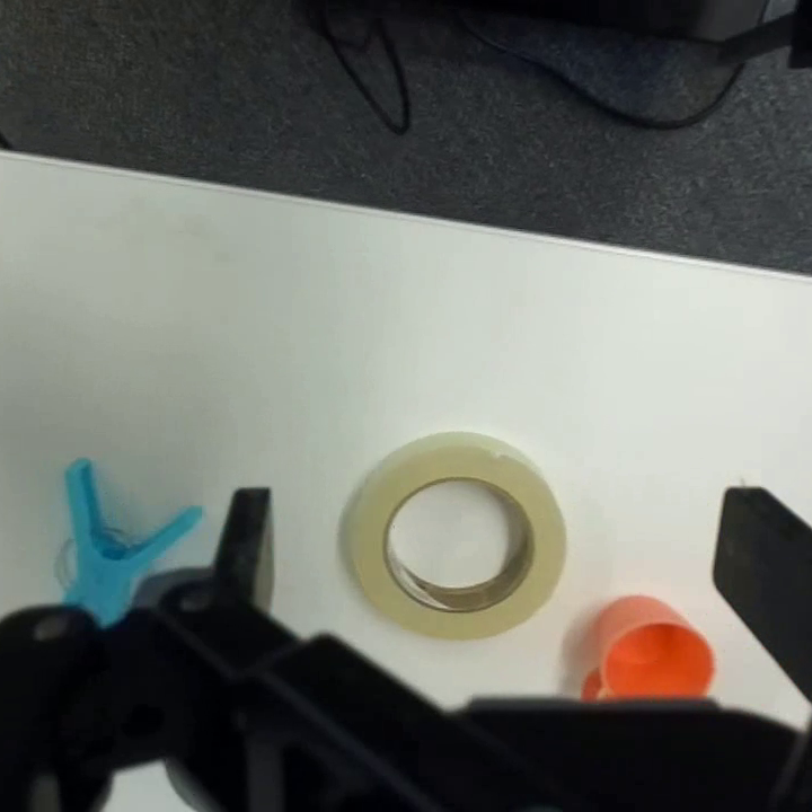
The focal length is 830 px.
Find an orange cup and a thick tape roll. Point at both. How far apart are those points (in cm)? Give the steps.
Orange cup: pixel (651, 650), depth ≈ 48.2 cm
Thick tape roll: pixel (460, 612), depth ≈ 46.6 cm
Difference in the image plane ≈ 11.6 cm
Depth difference = 48.2 − 46.6 = 1.6 cm
Distance = √(difference in the image plane² + depth difference²) = √(11.6² + 1.6²) = 11.7 cm
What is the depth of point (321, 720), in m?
0.085
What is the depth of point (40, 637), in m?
0.104
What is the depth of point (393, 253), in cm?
44.3
